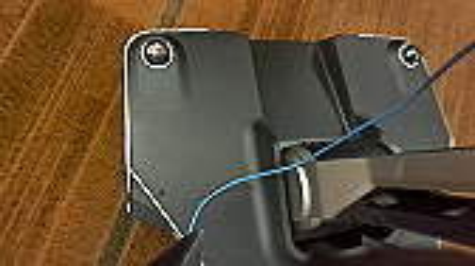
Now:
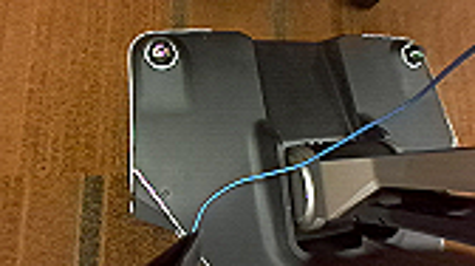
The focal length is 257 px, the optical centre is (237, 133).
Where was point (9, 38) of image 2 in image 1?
out of view
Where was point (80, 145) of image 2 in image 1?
[90, 85]
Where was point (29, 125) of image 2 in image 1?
[52, 51]
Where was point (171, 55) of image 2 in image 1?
moved
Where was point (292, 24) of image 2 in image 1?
hidden
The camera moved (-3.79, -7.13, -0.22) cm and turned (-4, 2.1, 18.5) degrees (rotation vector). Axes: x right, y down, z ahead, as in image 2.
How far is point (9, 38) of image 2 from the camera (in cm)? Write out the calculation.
In image 1: out of view, so can't triangulate
Depth by eye ≈ 66.0 cm
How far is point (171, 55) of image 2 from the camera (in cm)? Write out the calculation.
In image 1: it moved, so can't triangulate
Depth by eye ≈ 44.5 cm
